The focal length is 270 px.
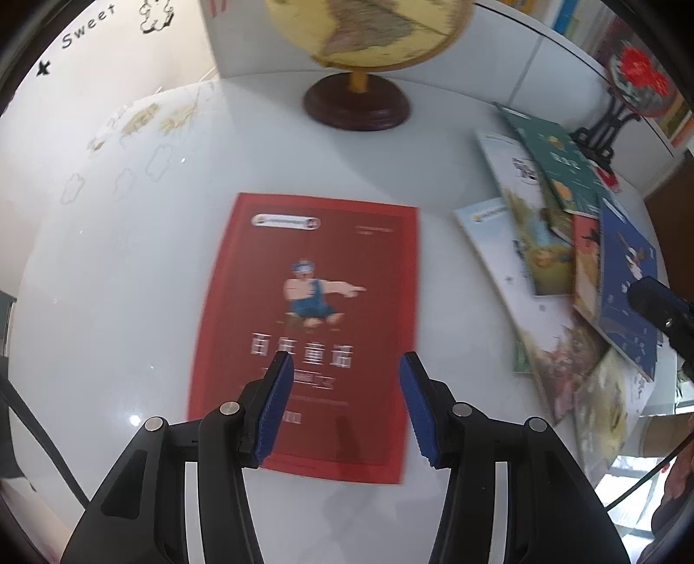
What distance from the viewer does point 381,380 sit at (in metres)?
0.18

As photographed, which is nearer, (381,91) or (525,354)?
(525,354)

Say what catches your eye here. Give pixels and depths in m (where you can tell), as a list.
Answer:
- stand (606, 132)
- red book (312, 313): 0.190 m
- white table (129, 269): 0.194 m
- wall (87, 37)
- globe (359, 31)

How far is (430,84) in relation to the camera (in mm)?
317

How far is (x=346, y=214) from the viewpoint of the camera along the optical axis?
21.9cm

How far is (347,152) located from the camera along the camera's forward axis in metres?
0.24

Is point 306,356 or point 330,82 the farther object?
point 330,82

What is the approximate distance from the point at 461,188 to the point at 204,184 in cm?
25.8

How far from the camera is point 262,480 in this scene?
149mm

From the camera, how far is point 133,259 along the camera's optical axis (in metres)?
0.20

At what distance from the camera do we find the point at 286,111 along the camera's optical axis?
26.8 centimetres

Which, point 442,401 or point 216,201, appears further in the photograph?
point 216,201

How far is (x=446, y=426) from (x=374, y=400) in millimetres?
110

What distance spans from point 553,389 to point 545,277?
10.2 centimetres

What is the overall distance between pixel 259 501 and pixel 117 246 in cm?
27.4

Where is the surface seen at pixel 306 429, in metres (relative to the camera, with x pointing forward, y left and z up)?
(0.163, 0.026, -0.097)

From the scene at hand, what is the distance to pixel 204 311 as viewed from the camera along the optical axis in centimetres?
18.6

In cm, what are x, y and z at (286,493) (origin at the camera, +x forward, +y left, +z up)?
(14.7, 4.3, -14.8)
